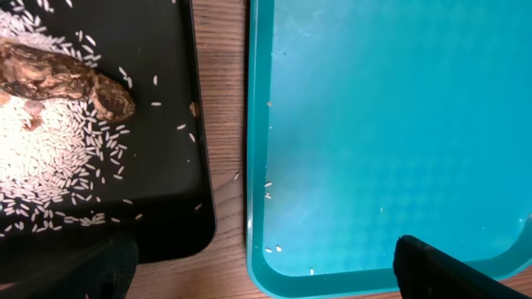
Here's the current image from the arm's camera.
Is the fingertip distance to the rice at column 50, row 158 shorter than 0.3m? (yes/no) Yes.
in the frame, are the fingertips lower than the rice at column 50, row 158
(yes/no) Yes.
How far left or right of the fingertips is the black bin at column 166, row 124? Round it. For the black bin at column 166, row 124: 7cm to the left.
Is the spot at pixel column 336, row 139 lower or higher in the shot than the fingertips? The spot at pixel column 336, row 139 is higher in the shot.
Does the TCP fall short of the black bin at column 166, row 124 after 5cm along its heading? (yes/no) Yes.
